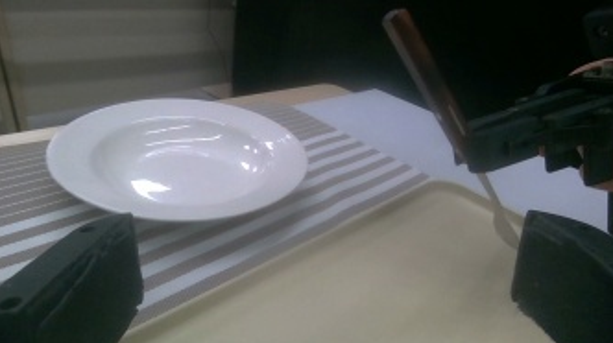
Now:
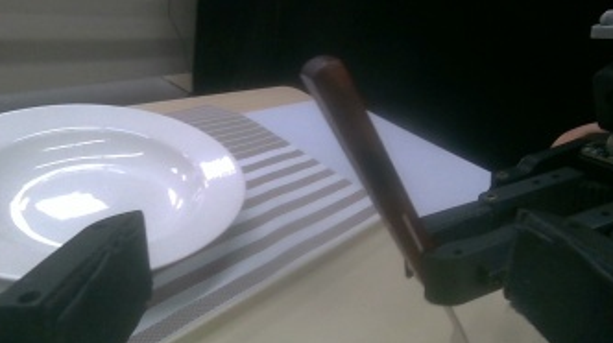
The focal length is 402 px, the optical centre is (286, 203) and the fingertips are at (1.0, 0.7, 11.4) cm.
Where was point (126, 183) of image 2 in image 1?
[208, 160]
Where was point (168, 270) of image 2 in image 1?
[249, 222]
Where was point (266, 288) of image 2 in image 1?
[332, 233]
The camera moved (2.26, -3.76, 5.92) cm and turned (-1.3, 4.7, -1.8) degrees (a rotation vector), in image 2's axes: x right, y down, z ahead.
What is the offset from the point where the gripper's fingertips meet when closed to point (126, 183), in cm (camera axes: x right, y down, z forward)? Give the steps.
Same point in image 1: (208, 160)
Lens distortion: small
With the camera's turn undone = (208, 160) rotated by (1.3, -4.7, 1.8) degrees = (174, 147)
Parallax in x = 174 − 126 = 48 px
Pixels from centre = 174 − 286 = -112 px
Depth = (focal length × move right − pixels from centre × move ahead) ÷ parallax = (402 × 2.26 − (-112) × 5.92) ÷ 48 = (908.52 − (-663.04)) ÷ 48 = 1571.56 ÷ 48 = 32.7 cm
Right of the camera = (x − centre x) × depth ÷ focal length = (126 − 286) × 32.7 ÷ 402 = -13.0 cm
Down from the camera = (y − centre y) × depth ÷ focal length = (183 − 203) × 32.7 ÷ 402 = -1.6 cm
Offset = (right, down, depth) − fingertips = (-13.0, -1.6, 32.7) − (1.0, 0.7, 11.4) = (-14.0, -2.3, 21.3) cm
Between the fingers? no
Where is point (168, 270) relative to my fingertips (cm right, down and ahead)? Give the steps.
Same point in image 1: (249, 222)
Lens distortion: small
With the camera's turn undone = (249, 222) rotated by (1.3, -4.7, 1.8) degrees = (215, 211)
Parallax in y = 211 − 270 = -59 px
Pixels from centre = 211 − 203 = 8 px
Depth = (focal length × move down − pixels from centre × move ahead) ÷ parallax = (402 × (-3.76) − 8 × 5.92) ÷ (-59) = (-1511.52 − 47.36) ÷ (-59) = -1558.88 ÷ (-59) = 26.4 cm
Right of the camera = (x − centre x) × depth ÷ focal length = (168 − 286) × 26.4 ÷ 402 = -7.7 cm
Down from the camera = (y − centre y) × depth ÷ focal length = (270 − 203) × 26.4 ÷ 402 = 4.4 cm
Offset = (right, down, depth) − fingertips = (-7.7, 4.4, 26.4) − (1.0, 0.7, 11.4) = (-8.7, 3.7, 15.0) cm
Between the fingers? no
